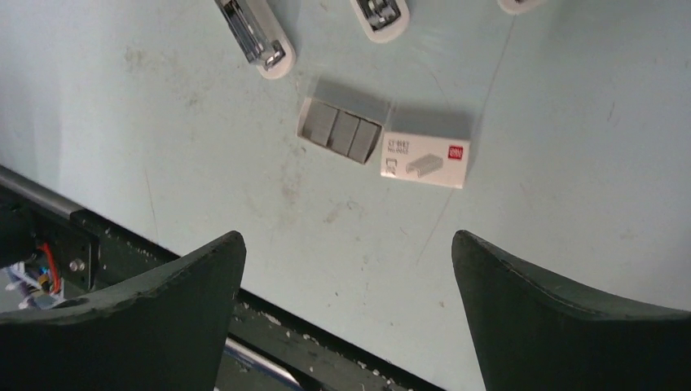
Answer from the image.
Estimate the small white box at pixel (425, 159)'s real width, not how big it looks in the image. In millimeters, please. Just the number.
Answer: 30
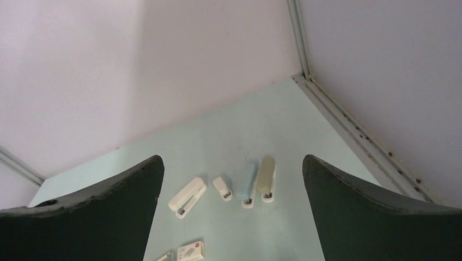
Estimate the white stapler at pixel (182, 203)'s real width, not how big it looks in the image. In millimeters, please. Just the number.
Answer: 51
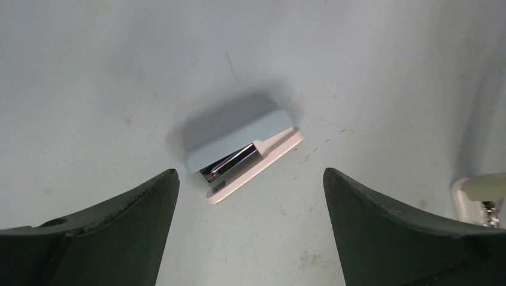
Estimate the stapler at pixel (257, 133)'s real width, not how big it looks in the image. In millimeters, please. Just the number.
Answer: 93
